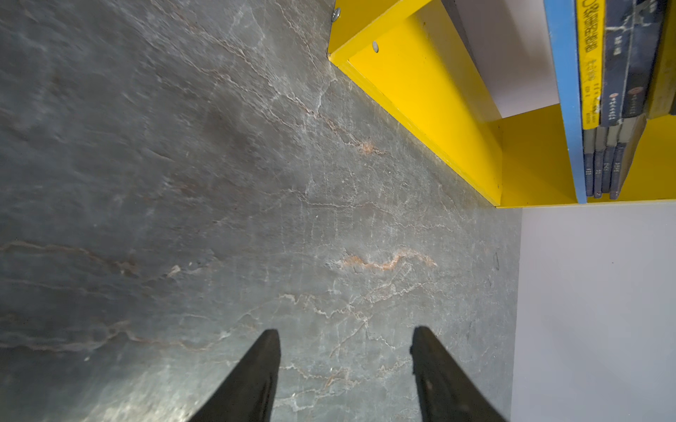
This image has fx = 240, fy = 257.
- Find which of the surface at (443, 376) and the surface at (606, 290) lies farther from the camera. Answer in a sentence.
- The surface at (606, 290) is farther.
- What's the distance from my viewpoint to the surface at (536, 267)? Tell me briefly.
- Around 26.8 inches.
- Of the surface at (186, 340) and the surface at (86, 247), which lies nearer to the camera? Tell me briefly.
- The surface at (86, 247).
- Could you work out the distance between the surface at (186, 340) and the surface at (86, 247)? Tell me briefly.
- roughly 2.3 inches
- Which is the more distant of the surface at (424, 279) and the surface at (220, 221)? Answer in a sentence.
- It's the surface at (424, 279).
